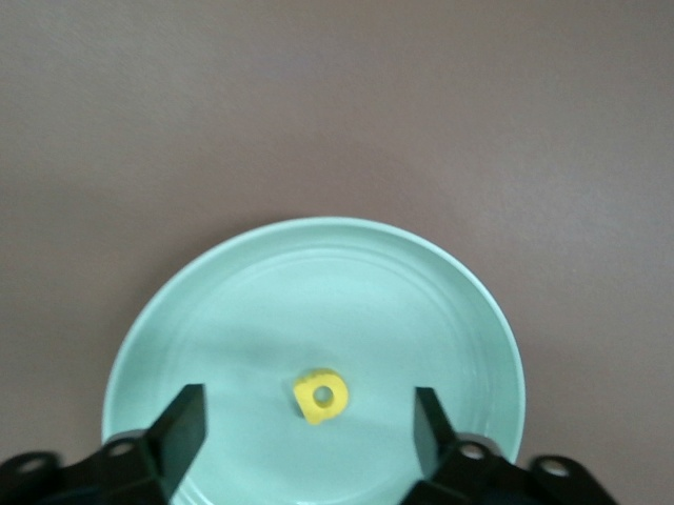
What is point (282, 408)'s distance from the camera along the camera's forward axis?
0.683 ft

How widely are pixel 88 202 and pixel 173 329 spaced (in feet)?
0.23

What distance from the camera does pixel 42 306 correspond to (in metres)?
0.19

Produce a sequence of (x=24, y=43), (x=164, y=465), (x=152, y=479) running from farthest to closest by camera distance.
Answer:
(x=24, y=43), (x=164, y=465), (x=152, y=479)

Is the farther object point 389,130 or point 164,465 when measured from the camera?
point 389,130

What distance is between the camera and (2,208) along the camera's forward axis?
0.595 feet

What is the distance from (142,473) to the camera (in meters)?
0.10

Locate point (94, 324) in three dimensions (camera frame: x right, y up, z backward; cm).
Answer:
(-11.7, -3.4, -19.3)

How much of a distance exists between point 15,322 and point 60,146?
8.5 cm

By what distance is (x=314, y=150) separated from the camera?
19.7 centimetres

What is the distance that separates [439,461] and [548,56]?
0.20 metres

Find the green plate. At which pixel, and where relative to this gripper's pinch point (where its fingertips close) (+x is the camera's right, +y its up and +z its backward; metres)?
(348,274), offset (0.015, 0.050, -0.036)

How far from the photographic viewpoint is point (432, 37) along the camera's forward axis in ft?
0.65

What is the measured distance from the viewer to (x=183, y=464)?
13.1cm

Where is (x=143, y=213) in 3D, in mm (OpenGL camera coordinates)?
(-92, 19, -190)

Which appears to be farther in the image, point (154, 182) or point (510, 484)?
point (154, 182)

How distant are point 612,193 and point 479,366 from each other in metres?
0.12

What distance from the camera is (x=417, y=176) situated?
0.21 metres
